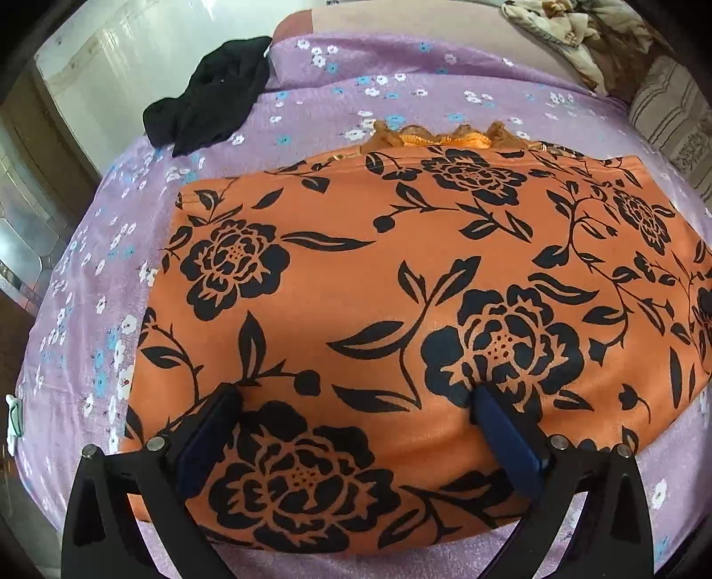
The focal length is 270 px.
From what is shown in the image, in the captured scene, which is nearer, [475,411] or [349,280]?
[475,411]

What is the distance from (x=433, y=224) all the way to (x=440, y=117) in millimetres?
231

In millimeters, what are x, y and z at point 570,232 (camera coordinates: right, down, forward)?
(134, -47, 129)

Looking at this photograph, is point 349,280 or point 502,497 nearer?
point 502,497

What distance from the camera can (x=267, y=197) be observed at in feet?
0.58

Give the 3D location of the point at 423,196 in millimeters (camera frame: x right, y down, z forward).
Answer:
(41, -67, 154)

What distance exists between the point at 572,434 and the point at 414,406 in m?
0.07

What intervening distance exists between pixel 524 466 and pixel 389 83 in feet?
1.58

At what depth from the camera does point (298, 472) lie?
91 millimetres

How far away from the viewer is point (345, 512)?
8.0 centimetres

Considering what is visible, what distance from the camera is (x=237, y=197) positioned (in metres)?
0.18

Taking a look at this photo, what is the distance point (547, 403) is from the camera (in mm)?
90

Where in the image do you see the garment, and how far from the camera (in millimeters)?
(401, 276), 125 millimeters

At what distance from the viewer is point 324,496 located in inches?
3.34

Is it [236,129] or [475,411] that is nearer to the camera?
[475,411]

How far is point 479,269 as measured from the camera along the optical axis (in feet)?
0.40

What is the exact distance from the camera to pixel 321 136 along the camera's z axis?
0.27m

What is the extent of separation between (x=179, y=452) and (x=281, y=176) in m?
0.19
